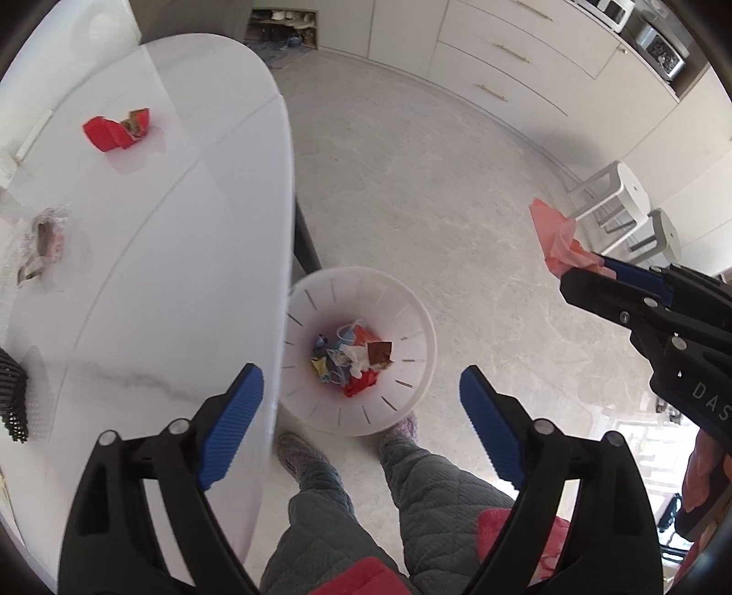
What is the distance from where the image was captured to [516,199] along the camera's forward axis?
3.578 ft

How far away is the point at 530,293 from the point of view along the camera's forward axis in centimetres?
98.7

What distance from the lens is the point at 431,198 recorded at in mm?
1045

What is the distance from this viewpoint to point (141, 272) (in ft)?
0.564

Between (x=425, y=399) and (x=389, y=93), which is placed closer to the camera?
(x=425, y=399)

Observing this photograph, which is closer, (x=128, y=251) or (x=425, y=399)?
(x=128, y=251)

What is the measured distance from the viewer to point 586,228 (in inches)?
43.65

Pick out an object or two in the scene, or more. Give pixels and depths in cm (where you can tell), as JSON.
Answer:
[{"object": "red wrapper", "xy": [112, 131]}, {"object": "white trash bin", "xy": [412, 316], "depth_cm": 43.8}, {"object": "clear plastic wrapper", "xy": [46, 238]}, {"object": "white table", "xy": [183, 275], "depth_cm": 17.5}]

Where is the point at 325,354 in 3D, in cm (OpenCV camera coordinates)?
(-8.2, 12.0, 59.9)

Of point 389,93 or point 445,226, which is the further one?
point 389,93

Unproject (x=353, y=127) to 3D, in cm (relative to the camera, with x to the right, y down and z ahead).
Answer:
(-4.2, -79.4, 111.3)

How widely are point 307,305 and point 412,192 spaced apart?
77.8 cm

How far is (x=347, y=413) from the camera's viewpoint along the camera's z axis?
449 mm

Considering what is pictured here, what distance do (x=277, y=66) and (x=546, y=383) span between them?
2.207 meters

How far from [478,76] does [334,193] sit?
3.353ft

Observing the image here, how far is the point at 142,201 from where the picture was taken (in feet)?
0.611

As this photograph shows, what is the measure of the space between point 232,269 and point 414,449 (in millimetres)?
701

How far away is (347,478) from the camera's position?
0.808 m
